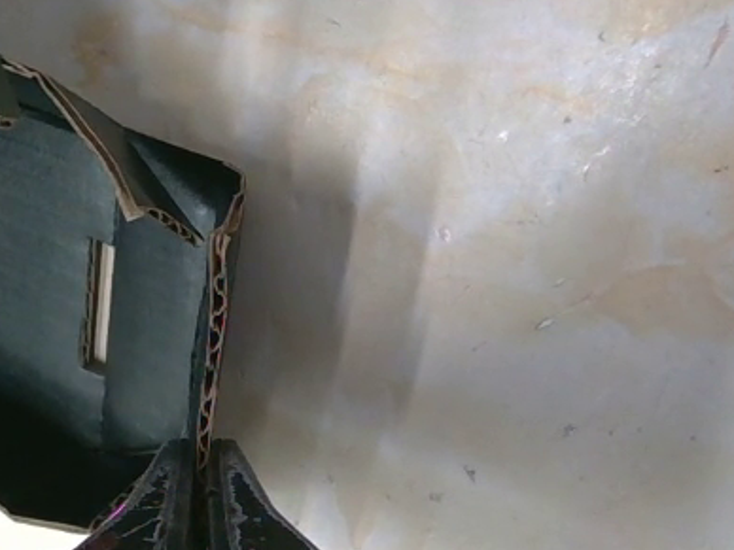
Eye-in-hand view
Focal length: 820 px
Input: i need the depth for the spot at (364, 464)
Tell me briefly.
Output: Roughly 6 in.
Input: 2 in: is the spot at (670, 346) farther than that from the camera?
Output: yes
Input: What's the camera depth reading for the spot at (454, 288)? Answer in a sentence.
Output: It's roughly 5 in from the lens.
